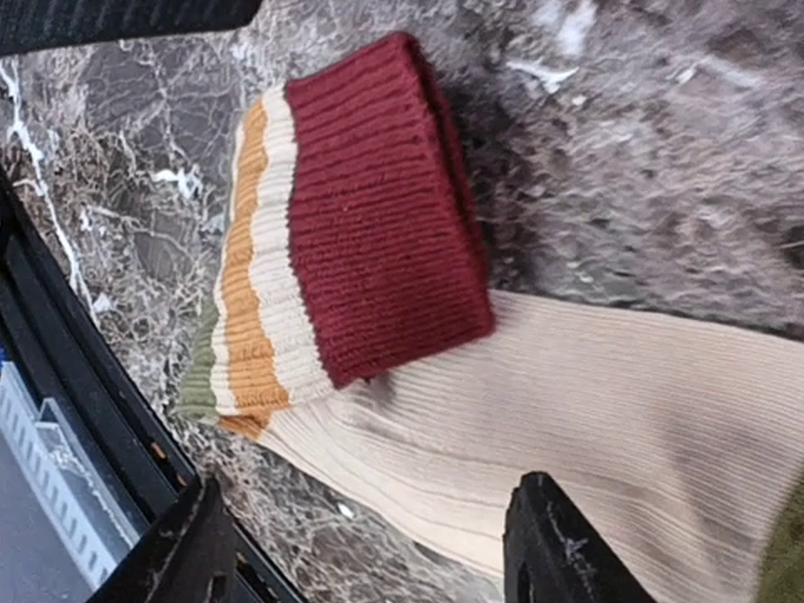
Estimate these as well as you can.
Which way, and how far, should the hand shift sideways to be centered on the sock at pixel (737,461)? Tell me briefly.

Roughly 0.081 metres right for the sock at pixel (737,461).

